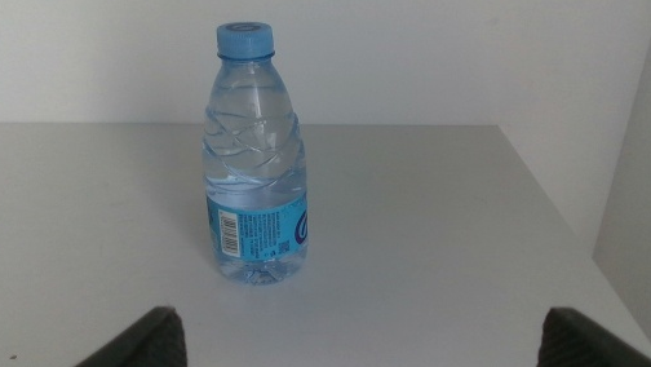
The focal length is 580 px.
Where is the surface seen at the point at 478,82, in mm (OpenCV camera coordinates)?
(170, -113, 650)

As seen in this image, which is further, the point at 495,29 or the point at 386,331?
the point at 495,29

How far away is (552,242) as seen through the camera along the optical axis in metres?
0.468

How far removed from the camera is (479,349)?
35.9cm

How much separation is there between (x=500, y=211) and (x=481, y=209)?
17 mm

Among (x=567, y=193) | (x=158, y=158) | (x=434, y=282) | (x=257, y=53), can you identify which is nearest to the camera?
(x=257, y=53)

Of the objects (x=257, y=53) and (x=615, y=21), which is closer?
(x=257, y=53)

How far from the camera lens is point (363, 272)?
426mm

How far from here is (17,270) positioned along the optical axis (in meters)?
0.417

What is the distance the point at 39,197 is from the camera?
50.6cm

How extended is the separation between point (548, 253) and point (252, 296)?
0.230 metres

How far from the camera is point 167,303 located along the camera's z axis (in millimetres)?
391

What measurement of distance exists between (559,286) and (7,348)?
36.4 cm

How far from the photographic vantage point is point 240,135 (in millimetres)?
348

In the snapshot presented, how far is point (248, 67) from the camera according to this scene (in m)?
0.341

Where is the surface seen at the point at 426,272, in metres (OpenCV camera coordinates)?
(0.074, 0.065, 0.427)

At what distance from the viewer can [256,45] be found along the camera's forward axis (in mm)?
336

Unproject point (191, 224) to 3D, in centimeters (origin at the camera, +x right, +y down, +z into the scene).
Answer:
(-10.9, 3.3, 47.8)

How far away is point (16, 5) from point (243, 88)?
370mm

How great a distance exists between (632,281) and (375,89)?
371 millimetres

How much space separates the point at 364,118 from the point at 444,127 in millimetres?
93

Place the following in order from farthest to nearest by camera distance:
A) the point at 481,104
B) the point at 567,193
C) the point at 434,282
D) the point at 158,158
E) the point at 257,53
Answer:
1. the point at 567,193
2. the point at 481,104
3. the point at 158,158
4. the point at 434,282
5. the point at 257,53

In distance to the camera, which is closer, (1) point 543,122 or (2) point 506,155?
(2) point 506,155
